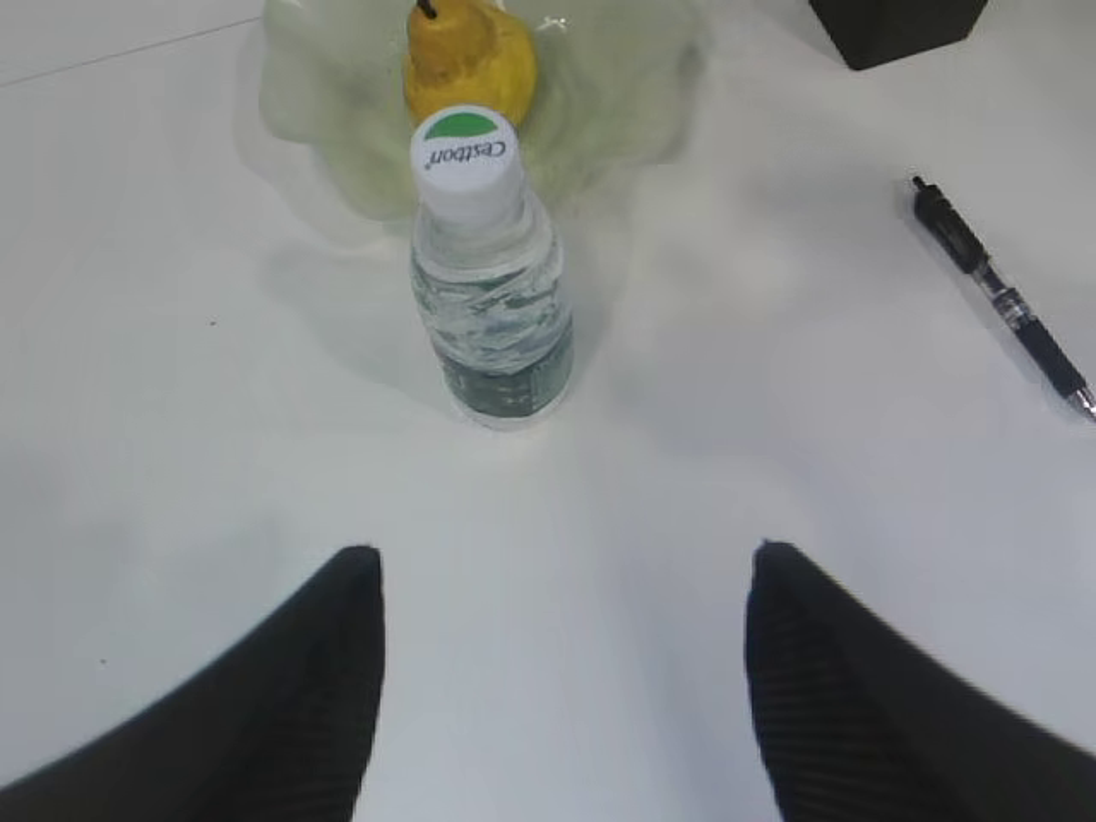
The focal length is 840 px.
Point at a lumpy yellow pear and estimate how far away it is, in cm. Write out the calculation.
Pixel: (470, 50)
Edges: (404, 58), (536, 65)
Apparent size = √((536 − 404)² + (65 − 58)²) = 132 px
Physical size ≈ 6.6 cm
Distance = focal length × physical size / apparent size = 840 × 6.6 / 132 = 42.0 cm
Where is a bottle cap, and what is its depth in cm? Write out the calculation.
Pixel: (466, 158)
Edges: (456, 106), (477, 223)
Apparent size = √((477 − 456)² + (223 − 106)²) = 119 px
Physical size ≈ 3.4 cm
Distance = focal length × physical size / apparent size = 840 × 3.4 / 119 = 24.0 cm
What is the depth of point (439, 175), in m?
0.24
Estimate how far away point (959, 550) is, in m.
0.37
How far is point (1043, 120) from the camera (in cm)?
45.3
